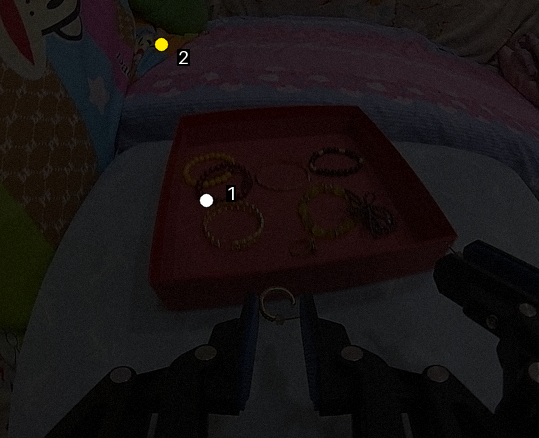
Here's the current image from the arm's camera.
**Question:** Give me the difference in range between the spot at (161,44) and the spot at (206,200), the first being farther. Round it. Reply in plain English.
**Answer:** It's 29 cm deeper.

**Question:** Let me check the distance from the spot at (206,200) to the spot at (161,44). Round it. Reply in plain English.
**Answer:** My estimate is 55 cm.

